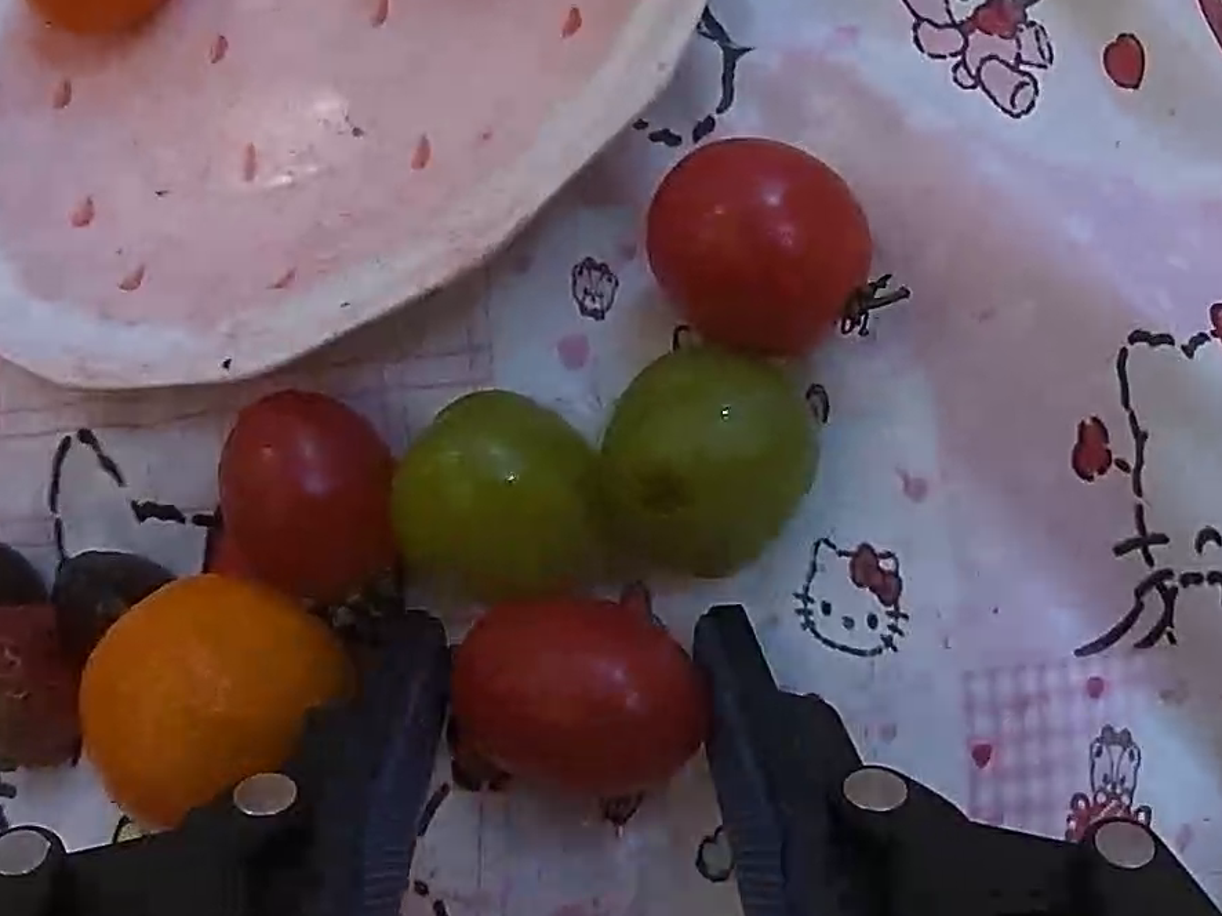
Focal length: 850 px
How far is the big orange at (202, 686) from me, looking through this camera in mm?
Answer: About 102 mm.
Does the green grape at (708, 443) measure less than 14 mm from side to side? Write 1 for yes and 0 for no.
Answer: 0
